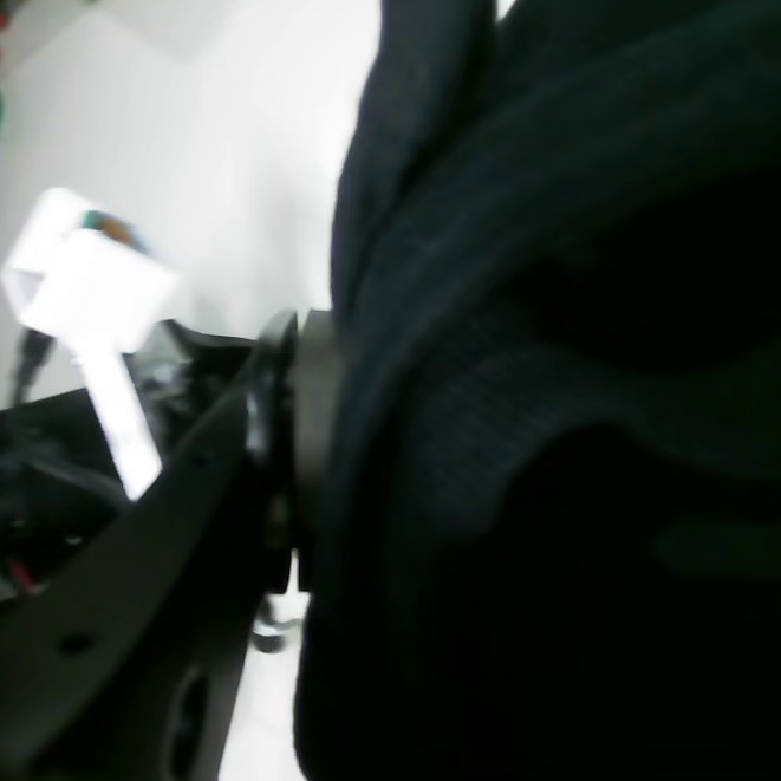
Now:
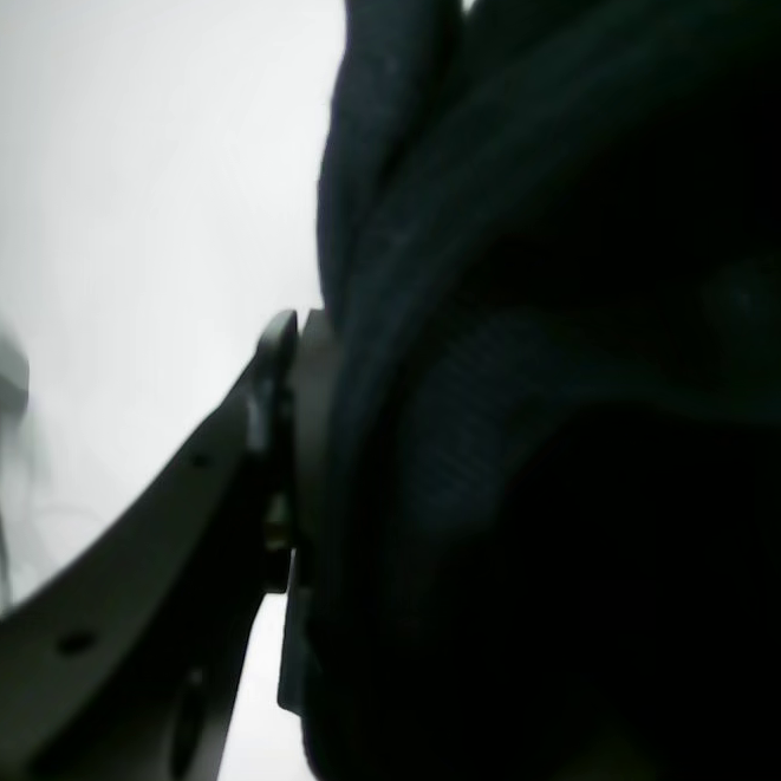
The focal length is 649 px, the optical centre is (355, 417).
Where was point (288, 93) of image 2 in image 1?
[285, 247]
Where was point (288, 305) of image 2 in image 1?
hidden
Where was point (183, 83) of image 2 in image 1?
[218, 241]
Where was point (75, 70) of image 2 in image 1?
[141, 232]
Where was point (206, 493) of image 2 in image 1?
on the gripper
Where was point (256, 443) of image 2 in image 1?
on the gripper
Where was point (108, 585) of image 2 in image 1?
on the gripper
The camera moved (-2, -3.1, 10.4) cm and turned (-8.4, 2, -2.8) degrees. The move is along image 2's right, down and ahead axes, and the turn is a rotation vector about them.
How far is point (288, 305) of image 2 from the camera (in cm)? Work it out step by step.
In image 1: hidden, so can't triangulate
Depth: about 20.5 cm
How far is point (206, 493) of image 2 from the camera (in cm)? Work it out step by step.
In image 1: it moves with the camera, so can't triangulate
Depth: about 8.0 cm
